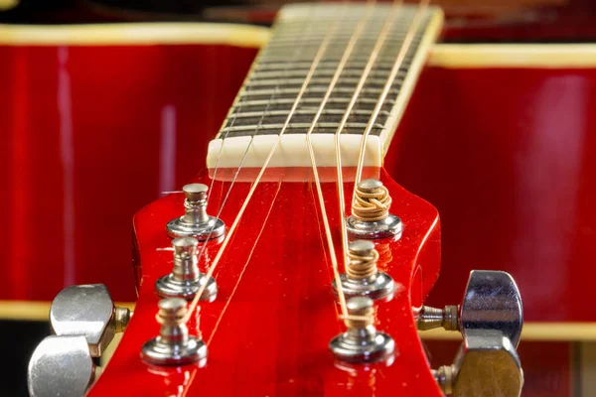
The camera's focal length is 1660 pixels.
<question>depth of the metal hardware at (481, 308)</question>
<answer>15.6 in</answer>
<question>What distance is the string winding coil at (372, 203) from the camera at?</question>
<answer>16.2 in</answer>
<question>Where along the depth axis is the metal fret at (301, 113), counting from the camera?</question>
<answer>19.8 in</answer>
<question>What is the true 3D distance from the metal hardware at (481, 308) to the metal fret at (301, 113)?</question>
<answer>5.0 in</answer>
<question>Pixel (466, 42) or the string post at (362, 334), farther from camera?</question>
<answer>pixel (466, 42)</answer>
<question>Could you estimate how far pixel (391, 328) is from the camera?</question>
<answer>14.5 in</answer>
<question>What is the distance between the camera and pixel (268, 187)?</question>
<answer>17.4 in</answer>
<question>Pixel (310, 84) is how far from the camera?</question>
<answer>21.5 in</answer>
